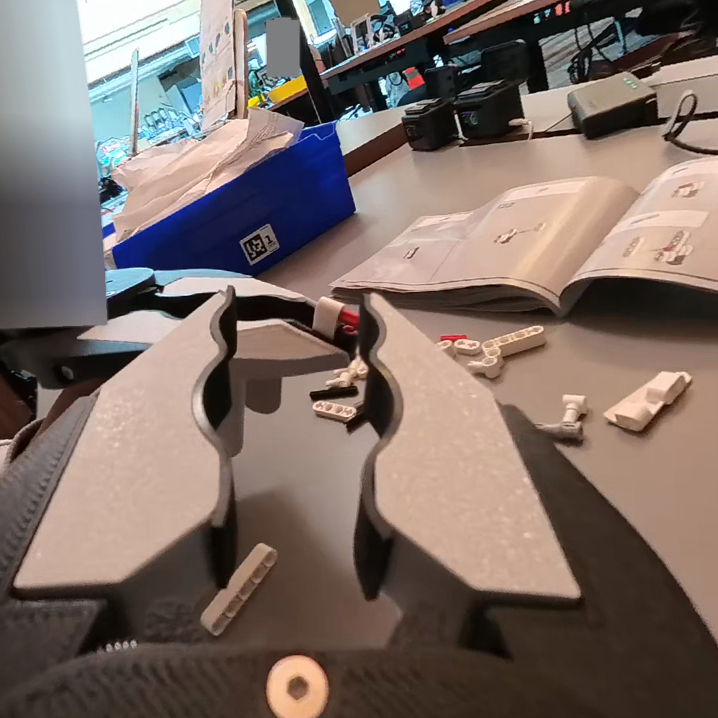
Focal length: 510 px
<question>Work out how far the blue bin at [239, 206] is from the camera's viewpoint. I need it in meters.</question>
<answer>0.500 meters.</answer>
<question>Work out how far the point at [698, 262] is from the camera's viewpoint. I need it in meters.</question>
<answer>0.246 meters.</answer>
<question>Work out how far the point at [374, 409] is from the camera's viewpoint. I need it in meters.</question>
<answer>0.113 meters.</answer>
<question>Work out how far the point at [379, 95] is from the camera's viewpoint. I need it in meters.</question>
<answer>3.218 meters.</answer>
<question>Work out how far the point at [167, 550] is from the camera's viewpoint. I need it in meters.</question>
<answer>0.065 meters.</answer>
